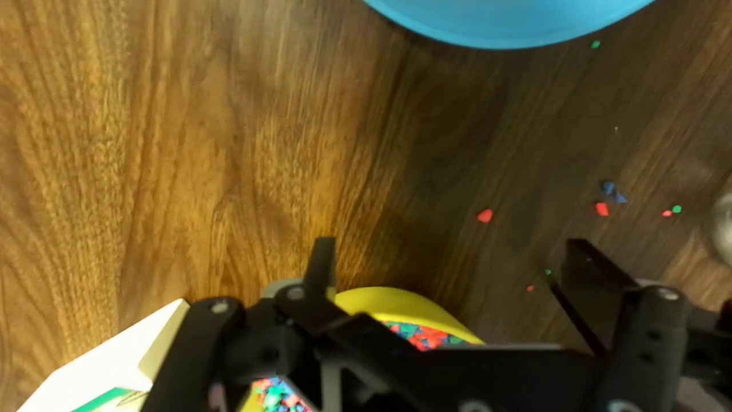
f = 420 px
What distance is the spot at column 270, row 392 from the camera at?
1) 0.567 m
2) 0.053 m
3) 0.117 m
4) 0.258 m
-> 4)
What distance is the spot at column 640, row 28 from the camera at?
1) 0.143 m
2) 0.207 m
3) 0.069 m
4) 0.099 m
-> 2)
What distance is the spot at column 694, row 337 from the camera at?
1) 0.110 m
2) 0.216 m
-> 1)
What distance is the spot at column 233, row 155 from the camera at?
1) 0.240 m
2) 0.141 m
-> 1)
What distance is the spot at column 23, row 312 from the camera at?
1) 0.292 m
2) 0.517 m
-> 1)
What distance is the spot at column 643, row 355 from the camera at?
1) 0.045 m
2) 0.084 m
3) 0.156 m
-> 2)
